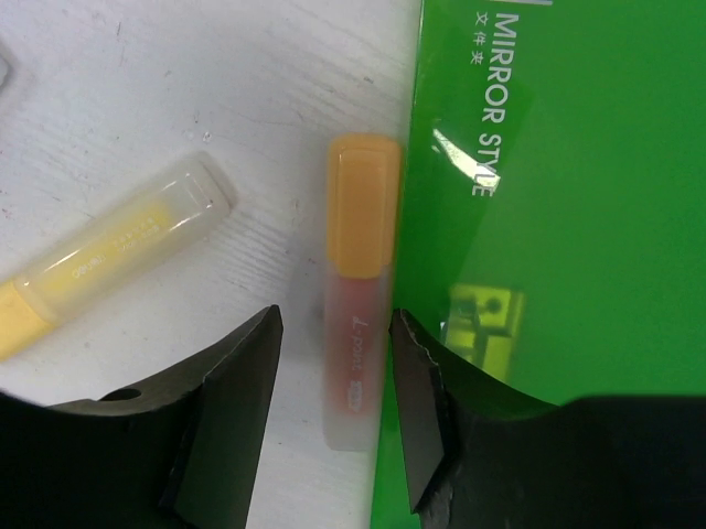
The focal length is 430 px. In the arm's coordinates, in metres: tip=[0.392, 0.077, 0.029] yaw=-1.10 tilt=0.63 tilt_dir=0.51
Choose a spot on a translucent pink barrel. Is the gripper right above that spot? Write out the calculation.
Translucent pink barrel: pixel (356, 309)
Where the gripper would land: (335, 318)
Gap right in the image ≈ 0.007 m
Gap up in the image ≈ 0.004 m
Image right, in the arm's axes = (cos(yaw), sin(yaw)) = (cos(-1.10), sin(-1.10)) = (0.454, -0.891)
Image up, in the arm's axes = (-sin(yaw), cos(yaw)) = (0.891, 0.454)
Move = gap right × image right + gap up × image up = 0.007 × (0.454, -0.891) + 0.004 × (0.891, 0.454) = (0.007, -0.004) m
Goal = tip + move = (0.392, 0.077) + (0.007, -0.004) = (0.399, 0.073) m
Length of the move = √(0.007² + (-0.004)²) = 0.008 m
Lined up (within 0.02 m)? 0.008 < 0.02, so yes
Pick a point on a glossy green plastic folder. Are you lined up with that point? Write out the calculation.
Glossy green plastic folder: pixel (551, 220)
Where the gripper would land: (335, 318)
Gap right in the image ≈ 0.072 m
Gap up in the image ≈ 0.034 m
Image right, in the arm's axes = (cos(yaw), sin(yaw)) = (cos(-1.10), sin(-1.10)) = (0.454, -0.891)
Image up, in the arm's axes = (-sin(yaw), cos(yaw)) = (0.891, 0.454)
Move = gap right × image right + gap up × image up = 0.072 × (0.454, -0.891) + 0.034 × (0.891, 0.454) = (0.063, -0.049) m
Goal = tip + move = (0.392, 0.077) + (0.063, -0.049) = (0.455, 0.028) m
Length of the move = √(0.063² + (-0.049)²) = 0.080 m
Lined up (within 0.02 m)? 0.080 ≥ 0.02, so no
